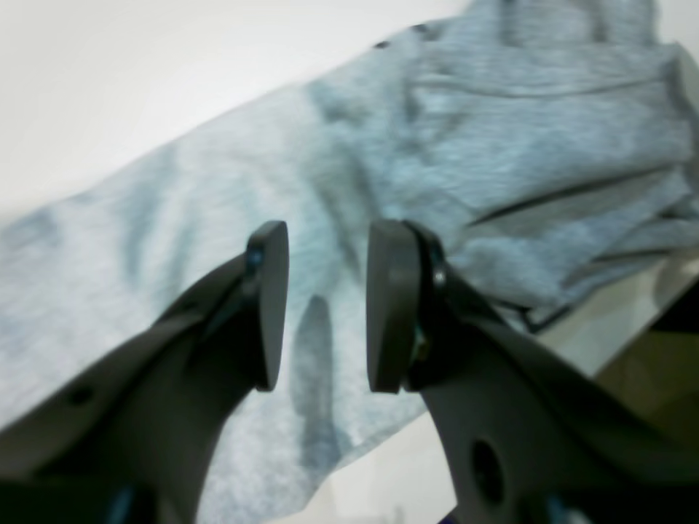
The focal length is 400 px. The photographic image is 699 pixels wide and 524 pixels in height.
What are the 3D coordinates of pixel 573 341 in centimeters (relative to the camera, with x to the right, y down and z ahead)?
(13.8, 4.9, 24.4)

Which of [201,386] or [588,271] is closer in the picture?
[201,386]

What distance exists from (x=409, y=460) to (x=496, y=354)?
0.550ft

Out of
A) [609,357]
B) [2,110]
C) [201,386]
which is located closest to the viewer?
[201,386]

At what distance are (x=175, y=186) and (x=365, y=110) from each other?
95mm

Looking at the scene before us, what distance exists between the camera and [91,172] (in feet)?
0.58

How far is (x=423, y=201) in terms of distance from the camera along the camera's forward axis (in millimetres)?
191

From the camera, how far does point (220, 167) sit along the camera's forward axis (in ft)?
0.57

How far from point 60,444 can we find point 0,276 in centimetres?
14.6

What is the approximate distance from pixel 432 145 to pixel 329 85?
0.189ft

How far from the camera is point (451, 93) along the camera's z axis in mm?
194

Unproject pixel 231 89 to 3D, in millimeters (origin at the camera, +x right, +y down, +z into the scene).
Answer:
(-59, -86, 198)

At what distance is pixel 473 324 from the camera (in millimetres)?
75

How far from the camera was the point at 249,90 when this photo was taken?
0.656ft

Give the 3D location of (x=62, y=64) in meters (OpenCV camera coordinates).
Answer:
(-0.131, -0.090, 0.178)

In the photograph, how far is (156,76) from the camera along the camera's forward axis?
0.19 m

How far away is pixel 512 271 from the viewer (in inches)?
7.82

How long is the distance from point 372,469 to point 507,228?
14.2cm

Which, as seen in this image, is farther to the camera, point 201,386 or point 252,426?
point 252,426

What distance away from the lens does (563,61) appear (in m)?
0.21

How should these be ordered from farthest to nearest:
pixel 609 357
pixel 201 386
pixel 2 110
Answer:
1. pixel 609 357
2. pixel 2 110
3. pixel 201 386

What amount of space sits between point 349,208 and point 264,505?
0.15 m

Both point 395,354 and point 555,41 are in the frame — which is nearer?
point 395,354
